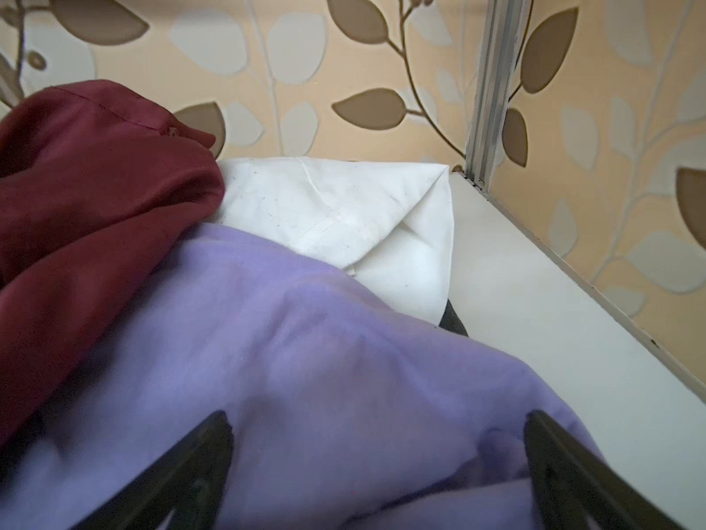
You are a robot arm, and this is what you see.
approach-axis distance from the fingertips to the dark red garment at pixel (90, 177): 8.7 centimeters.
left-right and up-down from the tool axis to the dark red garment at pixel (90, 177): Left by 13.8 centimeters; up by 5.5 centimeters.
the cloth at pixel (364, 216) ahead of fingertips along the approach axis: 10.5 centimeters.
